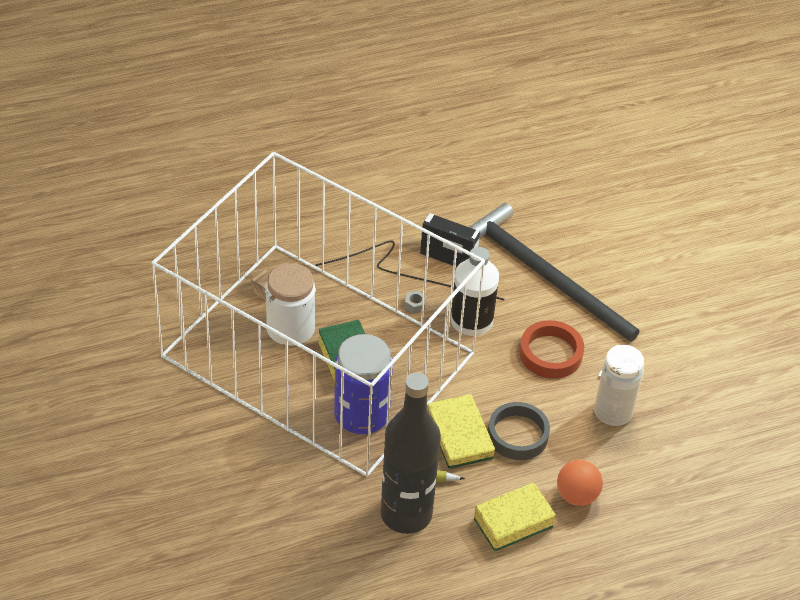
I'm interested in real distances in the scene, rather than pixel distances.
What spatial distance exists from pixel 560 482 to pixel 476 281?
35.0 centimetres

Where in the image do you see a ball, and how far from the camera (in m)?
(579, 482), 2.344 m

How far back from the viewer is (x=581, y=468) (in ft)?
7.720

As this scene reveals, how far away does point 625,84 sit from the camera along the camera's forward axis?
302.7cm

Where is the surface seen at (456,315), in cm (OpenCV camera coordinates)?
(8.9, 2.5, 258.4)

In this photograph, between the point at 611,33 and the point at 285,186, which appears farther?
the point at 611,33

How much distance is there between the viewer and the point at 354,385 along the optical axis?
7.775 feet

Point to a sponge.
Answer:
(514,516)

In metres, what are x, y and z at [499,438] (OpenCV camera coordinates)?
(0.148, 0.207, 2.436)

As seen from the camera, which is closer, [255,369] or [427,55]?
[255,369]

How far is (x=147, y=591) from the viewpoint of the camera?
226.3 cm

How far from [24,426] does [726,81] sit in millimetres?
1445

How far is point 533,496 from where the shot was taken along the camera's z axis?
235.8 centimetres

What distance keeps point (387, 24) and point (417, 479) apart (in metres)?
1.161

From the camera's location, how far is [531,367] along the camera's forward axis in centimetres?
255.0

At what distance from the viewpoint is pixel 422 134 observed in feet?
9.551

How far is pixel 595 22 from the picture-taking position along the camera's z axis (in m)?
3.145

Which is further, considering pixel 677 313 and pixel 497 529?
pixel 677 313

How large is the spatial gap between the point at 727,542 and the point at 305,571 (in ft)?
2.001
